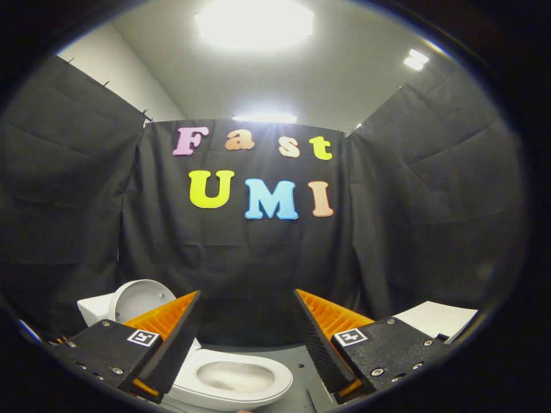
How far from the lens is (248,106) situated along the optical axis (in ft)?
8.74

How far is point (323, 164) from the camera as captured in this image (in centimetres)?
142.2

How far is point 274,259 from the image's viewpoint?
111.0cm

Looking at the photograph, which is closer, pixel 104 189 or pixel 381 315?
pixel 381 315

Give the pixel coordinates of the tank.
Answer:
(96, 308)

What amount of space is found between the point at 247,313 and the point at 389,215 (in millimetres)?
1088

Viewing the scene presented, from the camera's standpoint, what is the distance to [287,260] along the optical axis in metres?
1.12

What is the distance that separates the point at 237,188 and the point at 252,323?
1.05m

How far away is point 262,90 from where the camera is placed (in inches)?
90.81

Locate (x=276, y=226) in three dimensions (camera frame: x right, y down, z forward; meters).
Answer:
(0.007, 0.147, 1.183)

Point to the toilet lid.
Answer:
[142, 297]

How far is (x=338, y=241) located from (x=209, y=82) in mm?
2847

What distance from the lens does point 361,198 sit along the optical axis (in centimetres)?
118.6

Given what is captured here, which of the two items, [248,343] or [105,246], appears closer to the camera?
[105,246]

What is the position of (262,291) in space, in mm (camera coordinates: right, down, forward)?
(-71, 591, 1039)

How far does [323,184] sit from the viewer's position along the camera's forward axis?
1.35 metres

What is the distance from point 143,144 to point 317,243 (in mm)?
1584

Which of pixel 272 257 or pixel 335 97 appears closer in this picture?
pixel 272 257

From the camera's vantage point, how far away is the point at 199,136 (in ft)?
4.44
